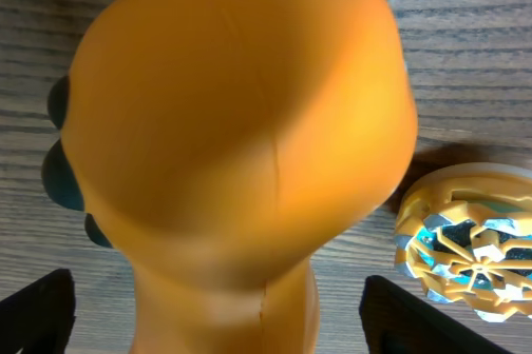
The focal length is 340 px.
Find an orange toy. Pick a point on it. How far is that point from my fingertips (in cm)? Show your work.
Where the fingertips would meet: at (216, 286), depth ≈ 9.5 cm
Orange toy: at (233, 111), depth ≈ 5.0 cm
Ahead = object depth - fingertip depth = 5.0 - 9.5 = -4.5 cm
Right of the fingertips ≈ 0.3 cm
Down from the fingertips ≈ -4.2 cm
Distance = √(ahead² + right² + down²) = √((-4.5)² + 0.3² + (-4.2)²) = 6.2 cm
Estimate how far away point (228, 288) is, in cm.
6.2
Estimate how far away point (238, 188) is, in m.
0.051
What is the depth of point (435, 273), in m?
0.117
